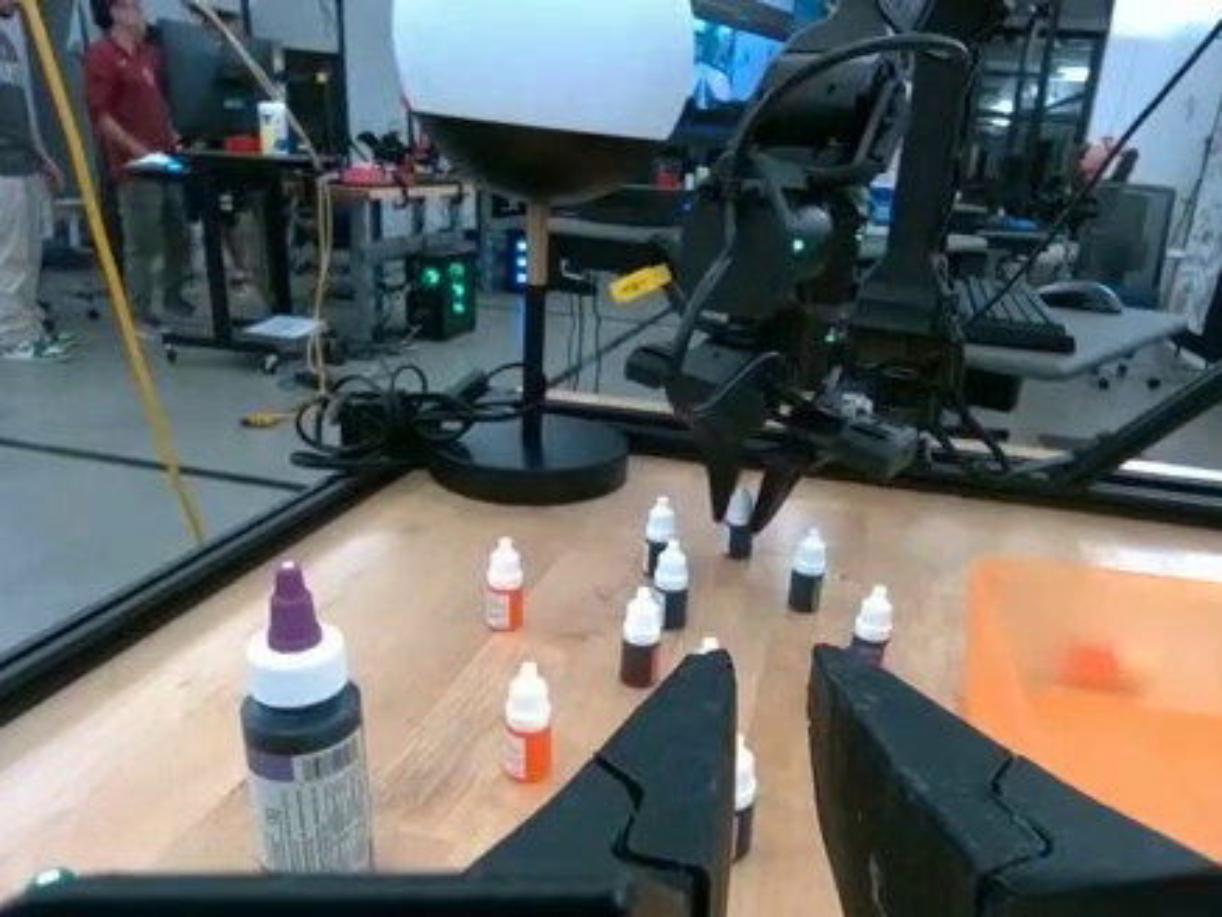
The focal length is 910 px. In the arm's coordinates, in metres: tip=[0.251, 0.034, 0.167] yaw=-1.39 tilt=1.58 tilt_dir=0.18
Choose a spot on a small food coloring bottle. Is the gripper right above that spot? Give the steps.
Small food coloring bottle: pixel (507, 560)
Where the gripper would land: below the picture
Gap right in the picture ≈ -0.092 m
Gap up in the picture ≈ 0.338 m
Picture right, in the arm's axes = (cos(yaw), sin(yaw)) = (cos(-1.39), sin(-1.39)) = (0.180, -0.984)
Picture up, in the arm's axes = (-sin(yaw), cos(yaw)) = (0.984, 0.180)
Move = gap right * picture right + gap up * picture up = -0.092 * (0.180, -0.984) + 0.338 * (0.984, 0.180) = (0.316, 0.151) m
Goal = tip + move = (0.251, 0.034) + (0.316, 0.151) = (0.567, 0.185) m
Distance to move = sqrt(0.316^2 + 0.151^2) = 0.350 m
Lined up (within 0.02 m)? 0.350 >= 0.02, so no
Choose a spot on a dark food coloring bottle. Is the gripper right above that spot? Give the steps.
Dark food coloring bottle: pixel (644, 610)
Where the gripper would land: below the picture
Gap right in the picture ≈ -0.018 m
Gap up in the picture ≈ 0.289 m
Picture right, in the arm's axes = (cos(yaw), sin(yaw)) = (cos(-1.39), sin(-1.39)) = (0.180, -0.984)
Picture up, in the arm's axes = (-sin(yaw), cos(yaw)) = (0.984, 0.180)
Move = gap right * picture right + gap up * picture up = -0.018 * (0.180, -0.984) + 0.289 * (0.984, 0.180) = (0.281, 0.070) m
Goal = tip + move = (0.251, 0.034) + (0.281, 0.070) = (0.532, 0.104) m
Distance to move = sqrt(0.281^2 + 0.070^2) = 0.290 m
Lined up (within 0.02 m)? 0.290 >= 0.02, so no
